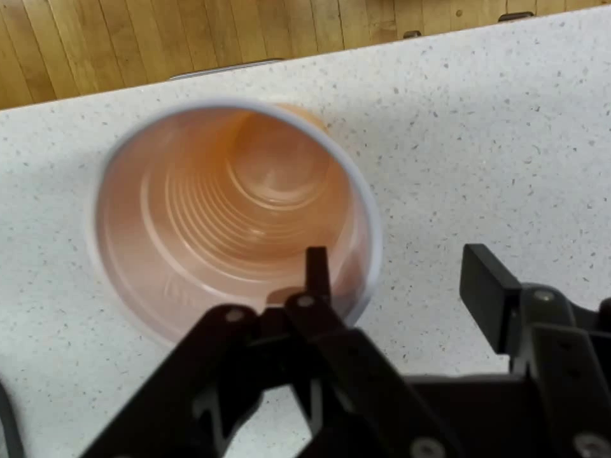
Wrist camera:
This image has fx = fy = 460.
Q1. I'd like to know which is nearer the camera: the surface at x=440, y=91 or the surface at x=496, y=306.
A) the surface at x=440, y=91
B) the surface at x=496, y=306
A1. B

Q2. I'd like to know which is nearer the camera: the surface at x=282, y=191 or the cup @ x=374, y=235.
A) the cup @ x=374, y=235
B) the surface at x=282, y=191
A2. A

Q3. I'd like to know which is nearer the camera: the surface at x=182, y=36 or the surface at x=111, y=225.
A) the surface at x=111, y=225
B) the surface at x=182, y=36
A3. A

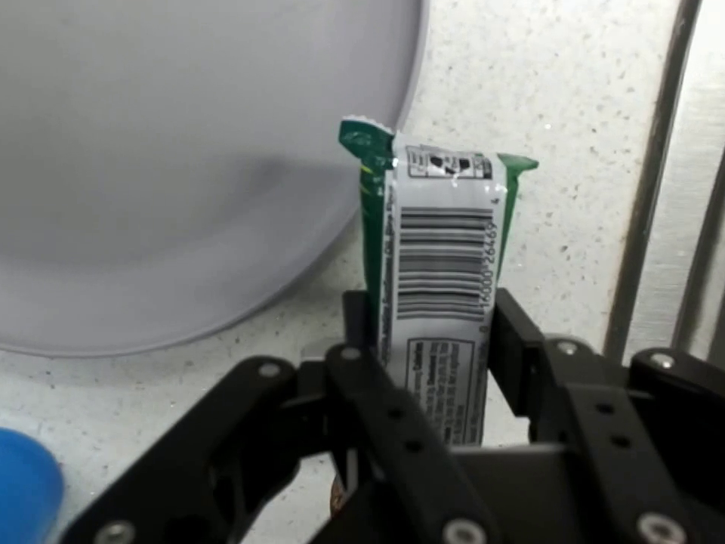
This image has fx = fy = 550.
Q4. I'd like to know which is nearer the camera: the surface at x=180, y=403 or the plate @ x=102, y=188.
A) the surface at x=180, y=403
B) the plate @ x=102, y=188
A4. B

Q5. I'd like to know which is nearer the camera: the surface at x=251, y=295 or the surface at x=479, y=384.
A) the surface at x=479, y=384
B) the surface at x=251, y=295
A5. A

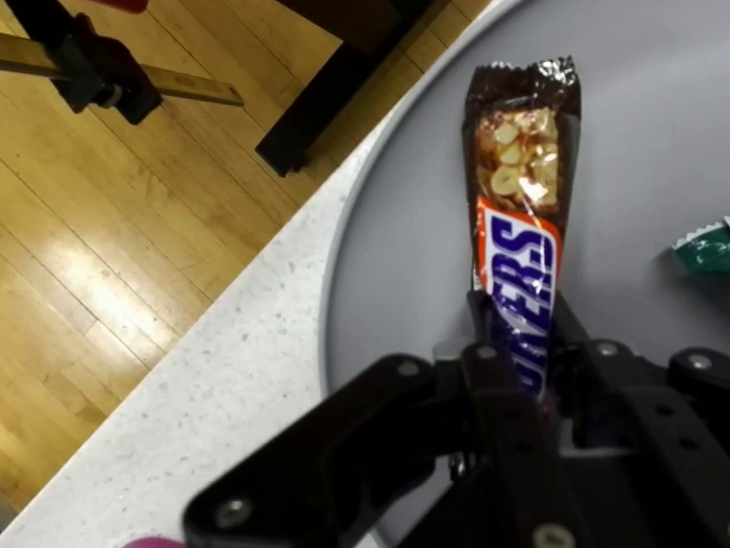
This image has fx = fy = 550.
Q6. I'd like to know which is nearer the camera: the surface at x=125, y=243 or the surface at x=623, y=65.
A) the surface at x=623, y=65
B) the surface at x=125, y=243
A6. A

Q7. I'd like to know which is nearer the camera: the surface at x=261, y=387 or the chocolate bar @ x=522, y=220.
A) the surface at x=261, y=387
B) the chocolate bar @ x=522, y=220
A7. B

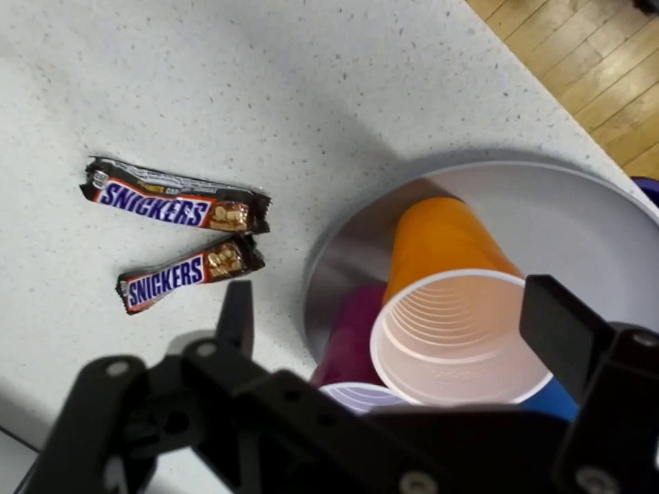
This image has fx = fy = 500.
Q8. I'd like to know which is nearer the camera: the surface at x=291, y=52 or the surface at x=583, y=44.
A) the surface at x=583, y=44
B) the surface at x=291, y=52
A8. B

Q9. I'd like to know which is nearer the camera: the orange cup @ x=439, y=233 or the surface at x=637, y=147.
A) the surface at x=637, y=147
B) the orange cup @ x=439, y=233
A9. B

